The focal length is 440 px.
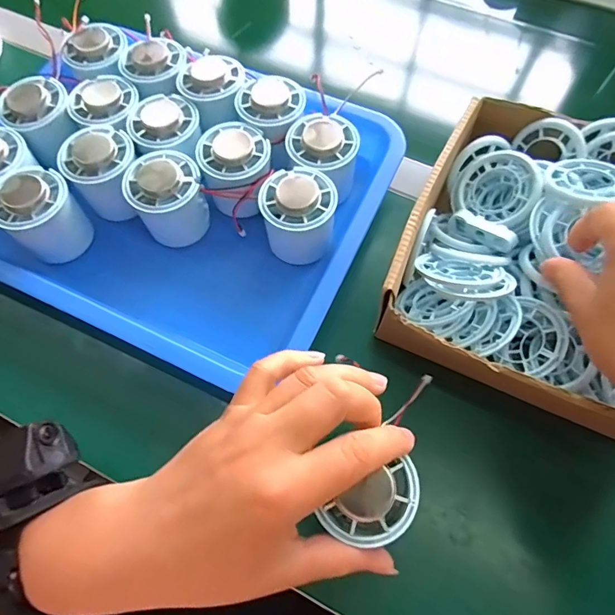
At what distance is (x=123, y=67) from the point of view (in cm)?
36.4

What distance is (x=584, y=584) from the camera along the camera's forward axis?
30.3cm

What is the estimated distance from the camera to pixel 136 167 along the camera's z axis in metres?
0.32

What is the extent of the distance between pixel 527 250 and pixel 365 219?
11.7 centimetres

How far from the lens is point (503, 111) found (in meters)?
0.34

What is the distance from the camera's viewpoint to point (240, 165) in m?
0.32

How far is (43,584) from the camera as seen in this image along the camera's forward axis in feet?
0.68

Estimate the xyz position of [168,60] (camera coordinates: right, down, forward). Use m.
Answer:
(-0.115, -0.203, 0.363)

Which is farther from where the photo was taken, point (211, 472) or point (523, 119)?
point (523, 119)

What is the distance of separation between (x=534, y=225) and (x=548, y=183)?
3.3cm

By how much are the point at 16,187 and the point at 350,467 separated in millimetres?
295

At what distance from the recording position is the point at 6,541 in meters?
0.22

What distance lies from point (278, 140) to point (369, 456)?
9.72 inches

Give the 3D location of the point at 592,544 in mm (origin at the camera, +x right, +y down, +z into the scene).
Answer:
(199, 166, 307)

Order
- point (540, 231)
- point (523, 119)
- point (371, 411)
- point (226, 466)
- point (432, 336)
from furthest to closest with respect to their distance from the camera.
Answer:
point (523, 119)
point (540, 231)
point (432, 336)
point (371, 411)
point (226, 466)

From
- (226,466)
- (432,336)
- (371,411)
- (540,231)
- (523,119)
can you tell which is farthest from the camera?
(523,119)

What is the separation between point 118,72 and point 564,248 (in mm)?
371

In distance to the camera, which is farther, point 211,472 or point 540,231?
point 540,231

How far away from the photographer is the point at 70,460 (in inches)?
9.19

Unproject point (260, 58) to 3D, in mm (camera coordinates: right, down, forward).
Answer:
(-127, -671, 1187)

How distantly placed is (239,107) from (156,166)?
85 mm

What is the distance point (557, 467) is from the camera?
1.100 feet
